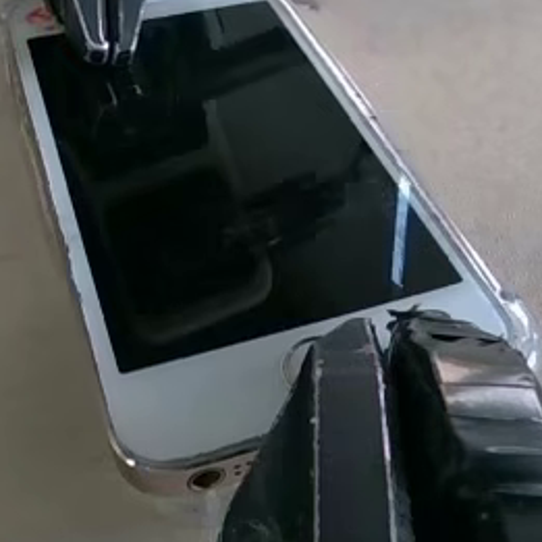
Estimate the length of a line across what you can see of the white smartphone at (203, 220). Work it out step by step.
Physical size ≈ 6.0 cm
Edges: (66, 258), (402, 166)
Size in the image = √((402 − 66)² + (258 − 166)²) = 348 px
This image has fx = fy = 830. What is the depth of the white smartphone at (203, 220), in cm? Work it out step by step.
Depth = focal length × physical size ÷ size in the image = 830 × 6.0 ÷ 348 = 14.3 cm
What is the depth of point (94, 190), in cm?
13.7
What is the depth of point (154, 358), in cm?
11.5
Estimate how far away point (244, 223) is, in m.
0.133
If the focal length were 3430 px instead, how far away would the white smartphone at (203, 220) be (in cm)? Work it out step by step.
Depth = focal length × physical size ÷ size in the image = 3430 × 6.0 ÷ 348 = 59.1 cm
